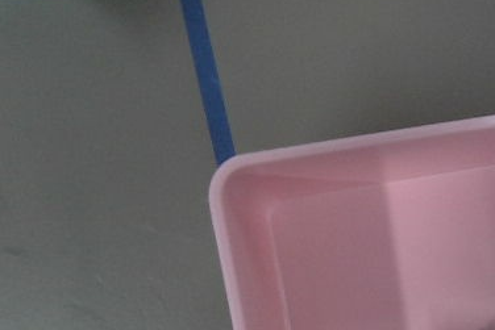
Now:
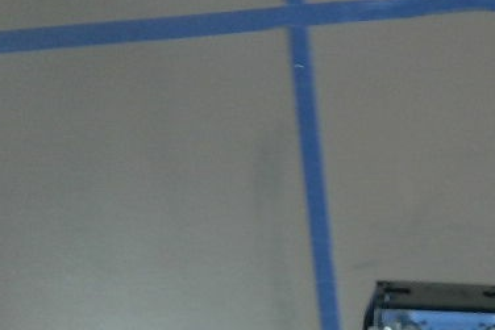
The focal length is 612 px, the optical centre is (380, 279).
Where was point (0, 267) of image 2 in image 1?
out of view
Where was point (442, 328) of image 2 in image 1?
out of view
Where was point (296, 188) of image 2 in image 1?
out of view
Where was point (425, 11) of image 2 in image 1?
out of view
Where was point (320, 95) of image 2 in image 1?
out of view
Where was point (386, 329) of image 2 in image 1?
moved
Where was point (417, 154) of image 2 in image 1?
out of view
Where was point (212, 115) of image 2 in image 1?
out of view
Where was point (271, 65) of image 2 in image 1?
out of view
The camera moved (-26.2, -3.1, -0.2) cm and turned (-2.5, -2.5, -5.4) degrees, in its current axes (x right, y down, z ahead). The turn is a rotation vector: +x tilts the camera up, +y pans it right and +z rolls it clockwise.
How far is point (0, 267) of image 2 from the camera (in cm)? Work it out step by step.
Match in image 1: out of view, so can't triangulate
Depth ≈ 29.0 cm
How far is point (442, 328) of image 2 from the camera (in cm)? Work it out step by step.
Match in image 1: out of view, so can't triangulate
Depth ≈ 13.6 cm
